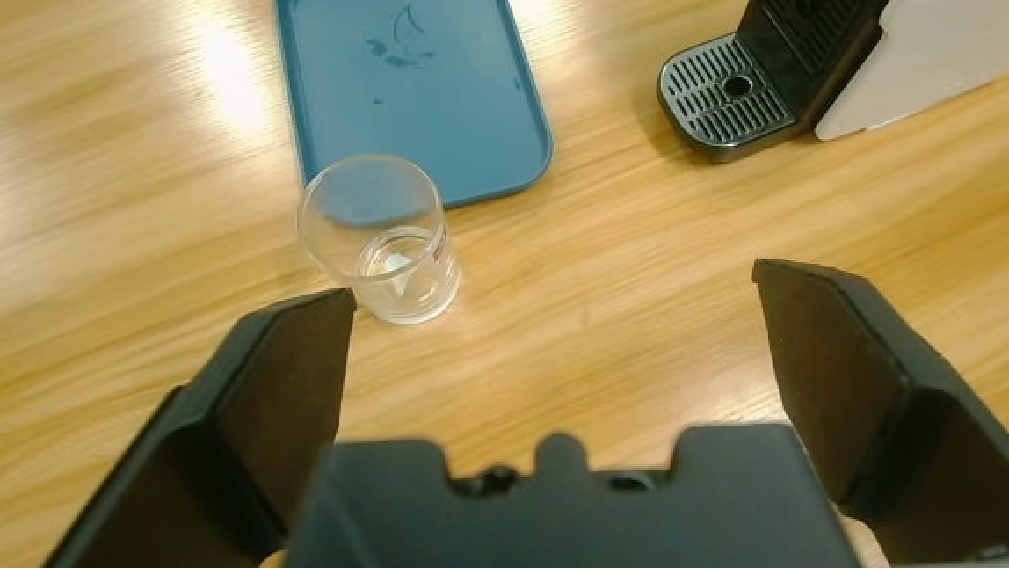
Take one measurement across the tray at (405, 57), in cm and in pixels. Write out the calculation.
Actual span ≈ 17.0 cm
Edge pixels: (291, 98), (523, 54)
Span in pixels = sqrt((523 - 291)^2 + (98 - 54)^2) = 236 px
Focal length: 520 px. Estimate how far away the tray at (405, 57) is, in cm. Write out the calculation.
Distance from the camera = focal length * actual span / span in pixels = 520 * 17.0 / 236 = 37.5 cm
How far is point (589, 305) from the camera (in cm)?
33.9
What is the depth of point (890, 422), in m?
0.076
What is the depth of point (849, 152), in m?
0.377
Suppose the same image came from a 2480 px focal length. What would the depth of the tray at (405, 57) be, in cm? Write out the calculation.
Distance from the camera = focal length * actual span / span in pixels = 2480 * 17.0 / 236 = 178.6 cm
